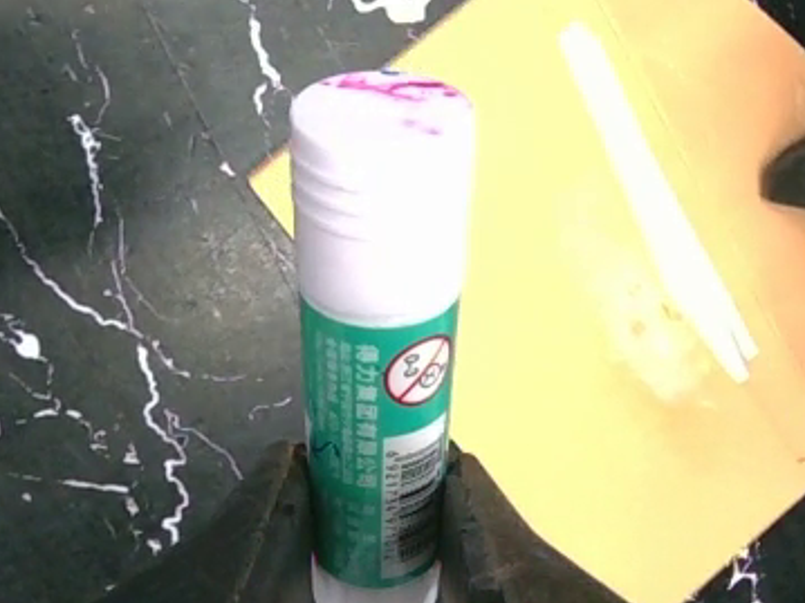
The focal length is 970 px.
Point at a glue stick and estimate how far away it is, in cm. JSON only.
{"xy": [377, 122], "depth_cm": 9.9}
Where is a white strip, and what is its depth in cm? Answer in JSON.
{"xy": [702, 297], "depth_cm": 31.2}
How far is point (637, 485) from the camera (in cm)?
32.8
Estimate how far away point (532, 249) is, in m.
0.287
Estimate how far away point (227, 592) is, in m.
0.088
